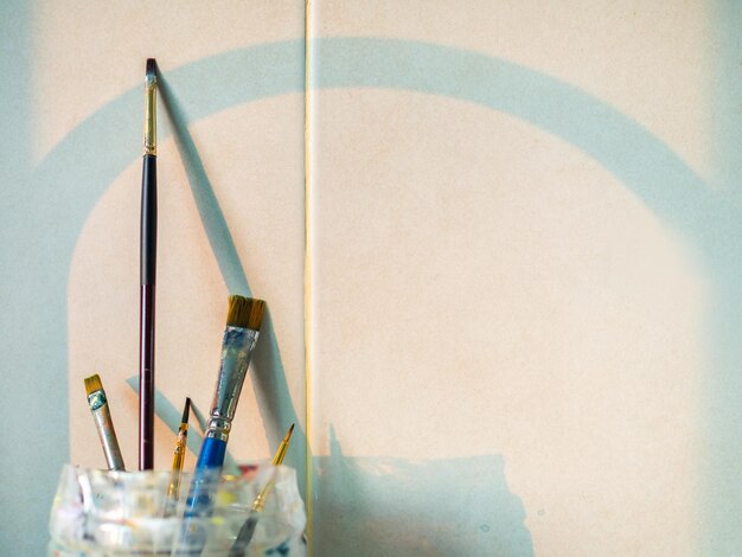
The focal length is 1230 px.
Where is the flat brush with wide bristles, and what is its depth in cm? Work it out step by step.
Pixel: (225, 398)
Opposite edges: (187, 543), (249, 299)
Span in pixels = sqrt((249 - 187)^2 + (543 - 299)^2) = 252 px
Actual span: about 14.1 cm
Depth = focal length * actual span / span in pixels = 1230 * 14.1 / 252 = 68.8 cm
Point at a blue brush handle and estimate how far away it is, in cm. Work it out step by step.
Pixel: (202, 495)
Opposite edges: (185, 555), (216, 439)
Span in pixels = sqrt((216 - 185)^2 + (555 - 439)^2) = 120 px
Actual span: about 6.0 cm
Depth = focal length * actual span / span in pixels = 1230 * 6.0 / 120 = 61.5 cm
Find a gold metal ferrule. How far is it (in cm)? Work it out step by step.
Pixel: (151, 115)
Opposite edges: (151, 74), (151, 154)
Span in pixels = 154 - 74 = 80 px
Actual span: about 4.7 cm
Depth = focal length * actual span / span in pixels = 1230 * 4.7 / 80 = 72.3 cm
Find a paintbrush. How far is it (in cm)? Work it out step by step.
Pixel: (149, 282)
Opposite edges: (146, 467), (149, 58)
Span in pixels = sqrt((149 - 146)^2 + (467 - 58)^2) = 409 px
Actual span: about 23.2 cm
Depth = focal length * actual span / span in pixels = 1230 * 23.2 / 409 = 69.8 cm
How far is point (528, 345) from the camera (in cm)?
71.8
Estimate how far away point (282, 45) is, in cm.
72.4
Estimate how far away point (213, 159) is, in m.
0.728
